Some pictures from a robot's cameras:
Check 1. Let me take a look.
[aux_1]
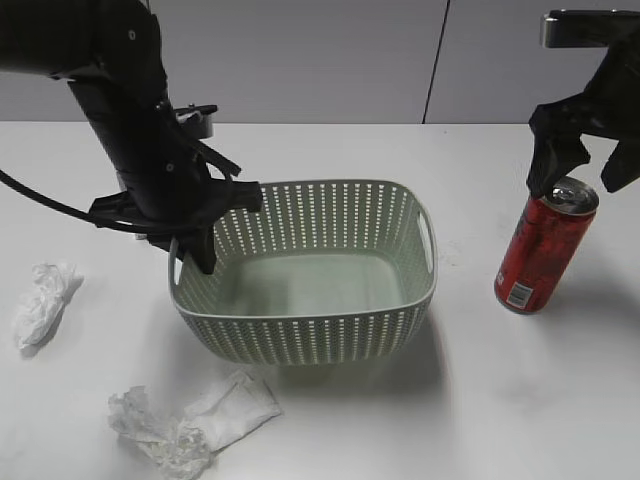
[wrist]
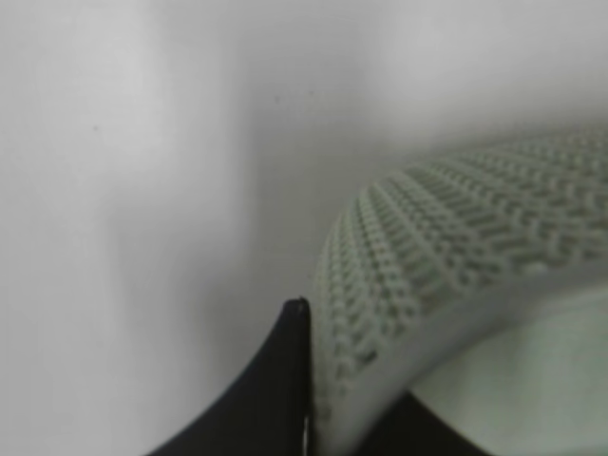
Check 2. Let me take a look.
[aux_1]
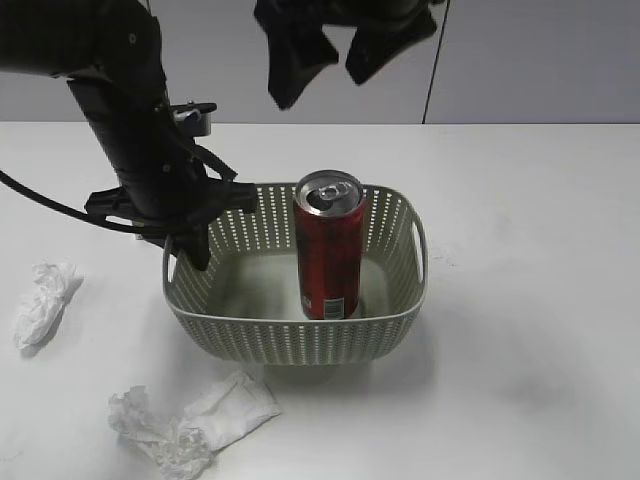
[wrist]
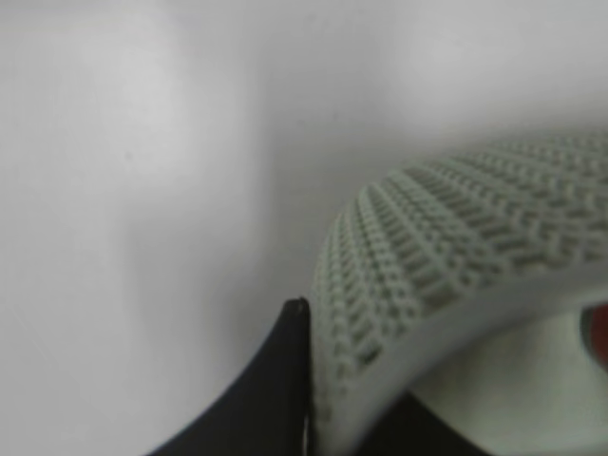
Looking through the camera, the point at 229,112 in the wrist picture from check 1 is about 17.0 cm away.
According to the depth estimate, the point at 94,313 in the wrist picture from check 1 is 19.0 cm from the camera.
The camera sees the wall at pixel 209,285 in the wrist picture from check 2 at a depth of 19.2 cm.
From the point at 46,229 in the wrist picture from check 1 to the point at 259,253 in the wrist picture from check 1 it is 8.0 cm.
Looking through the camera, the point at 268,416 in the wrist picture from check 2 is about 7.0 cm away.
